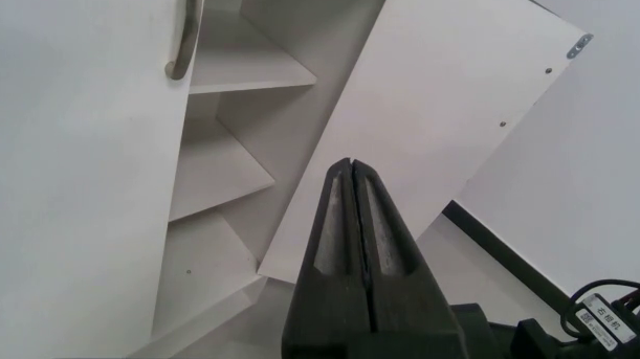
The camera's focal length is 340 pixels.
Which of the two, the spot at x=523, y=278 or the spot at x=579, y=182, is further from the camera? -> the spot at x=523, y=278
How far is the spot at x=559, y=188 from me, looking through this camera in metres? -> roughly 1.095 meters
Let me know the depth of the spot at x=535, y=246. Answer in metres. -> roughly 1.191 meters
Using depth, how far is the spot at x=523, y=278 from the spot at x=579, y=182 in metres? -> roughly 0.418 meters
